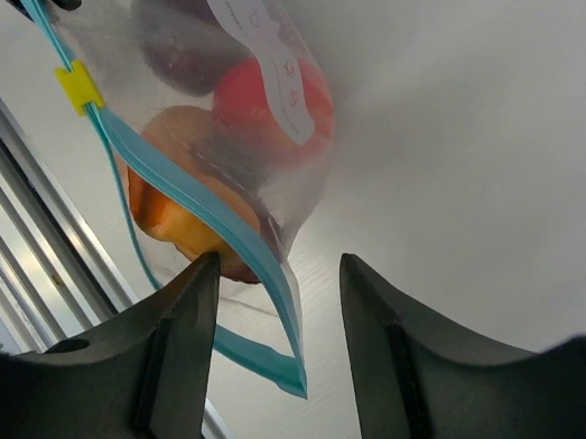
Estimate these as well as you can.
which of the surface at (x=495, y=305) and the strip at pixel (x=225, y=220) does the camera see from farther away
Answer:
The surface at (x=495, y=305)
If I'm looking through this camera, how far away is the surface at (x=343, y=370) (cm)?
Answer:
Around 38.4 centimetres
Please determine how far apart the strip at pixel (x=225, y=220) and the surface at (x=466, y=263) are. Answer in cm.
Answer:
Around 28.2 centimetres
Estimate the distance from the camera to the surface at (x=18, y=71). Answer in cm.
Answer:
Around 41.6 centimetres
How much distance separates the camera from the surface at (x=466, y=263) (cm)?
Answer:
Around 36.5 centimetres
